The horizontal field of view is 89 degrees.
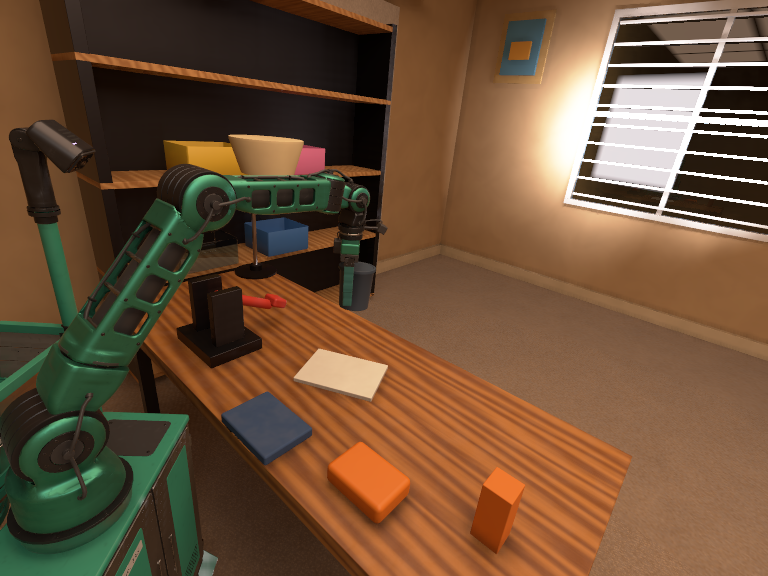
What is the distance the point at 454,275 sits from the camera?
14.041ft

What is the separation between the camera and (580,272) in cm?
393.7

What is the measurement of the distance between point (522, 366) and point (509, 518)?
2.136 m

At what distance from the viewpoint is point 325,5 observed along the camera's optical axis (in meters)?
2.227

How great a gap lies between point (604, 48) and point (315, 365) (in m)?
3.795

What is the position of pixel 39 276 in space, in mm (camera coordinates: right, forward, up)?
(-1795, 2025, 60)

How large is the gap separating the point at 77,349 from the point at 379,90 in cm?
275.3

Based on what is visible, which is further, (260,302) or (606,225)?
(606,225)

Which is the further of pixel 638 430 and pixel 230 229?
pixel 230 229

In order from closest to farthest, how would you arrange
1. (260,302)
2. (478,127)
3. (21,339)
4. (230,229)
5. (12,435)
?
(12,435)
(21,339)
(260,302)
(230,229)
(478,127)

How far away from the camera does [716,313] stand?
3.296 m

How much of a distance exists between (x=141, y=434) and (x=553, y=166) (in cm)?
402.8

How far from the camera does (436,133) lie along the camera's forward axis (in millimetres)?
4169

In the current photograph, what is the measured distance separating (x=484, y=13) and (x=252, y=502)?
462.4 cm

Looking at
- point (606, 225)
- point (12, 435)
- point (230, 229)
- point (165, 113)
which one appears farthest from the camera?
point (606, 225)

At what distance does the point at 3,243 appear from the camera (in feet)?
6.167

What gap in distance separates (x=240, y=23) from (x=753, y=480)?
365.7 centimetres

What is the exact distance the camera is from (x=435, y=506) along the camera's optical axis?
836 mm

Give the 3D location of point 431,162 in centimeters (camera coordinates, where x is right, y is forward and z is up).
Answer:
(52.2, 427.1, 138.0)

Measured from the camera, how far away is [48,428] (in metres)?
0.591

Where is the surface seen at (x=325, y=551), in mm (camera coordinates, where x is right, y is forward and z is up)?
(-218, 1450, -983)

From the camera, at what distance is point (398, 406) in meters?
1.120

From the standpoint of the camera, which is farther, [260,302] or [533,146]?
[533,146]
